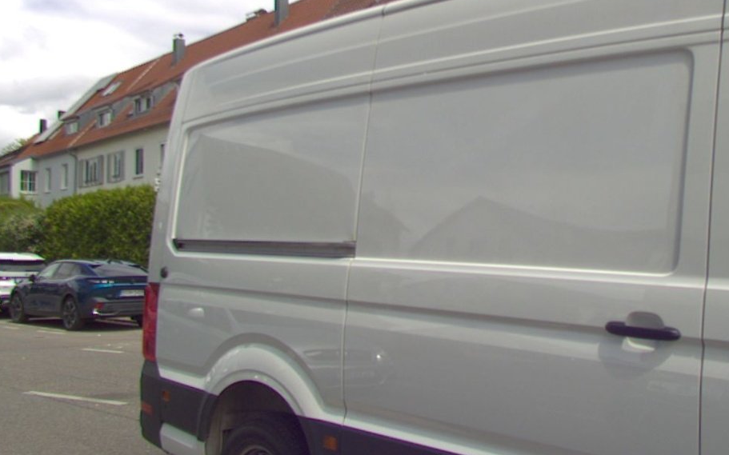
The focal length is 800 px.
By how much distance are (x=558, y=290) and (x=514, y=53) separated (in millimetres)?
897

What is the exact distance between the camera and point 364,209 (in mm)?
3395

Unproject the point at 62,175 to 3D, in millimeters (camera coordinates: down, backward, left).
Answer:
(-3066, -51209, 18086)

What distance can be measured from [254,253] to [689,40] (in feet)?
7.33

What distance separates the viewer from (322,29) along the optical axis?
380 cm

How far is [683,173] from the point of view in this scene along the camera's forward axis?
237 centimetres

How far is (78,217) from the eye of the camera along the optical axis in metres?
25.8

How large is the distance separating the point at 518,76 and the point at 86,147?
155ft

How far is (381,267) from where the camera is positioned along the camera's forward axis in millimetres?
3239

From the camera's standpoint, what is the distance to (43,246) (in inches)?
1097

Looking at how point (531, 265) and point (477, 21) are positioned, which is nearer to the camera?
point (531, 265)

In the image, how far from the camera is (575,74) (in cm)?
272

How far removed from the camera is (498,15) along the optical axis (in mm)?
3023

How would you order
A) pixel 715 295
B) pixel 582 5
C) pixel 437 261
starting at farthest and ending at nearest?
pixel 437 261 > pixel 582 5 > pixel 715 295

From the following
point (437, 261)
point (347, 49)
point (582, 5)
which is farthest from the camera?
point (347, 49)

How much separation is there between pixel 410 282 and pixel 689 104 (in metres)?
1.25

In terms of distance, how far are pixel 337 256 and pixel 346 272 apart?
0.12 m

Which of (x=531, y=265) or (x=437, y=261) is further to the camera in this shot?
(x=437, y=261)

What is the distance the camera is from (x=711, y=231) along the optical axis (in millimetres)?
2380

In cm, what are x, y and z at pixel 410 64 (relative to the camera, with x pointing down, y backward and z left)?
(-66, -331, -20)

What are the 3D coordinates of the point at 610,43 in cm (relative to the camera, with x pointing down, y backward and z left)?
(-61, -262, -84)

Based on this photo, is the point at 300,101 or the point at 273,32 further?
the point at 273,32

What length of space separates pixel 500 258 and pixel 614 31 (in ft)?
2.84
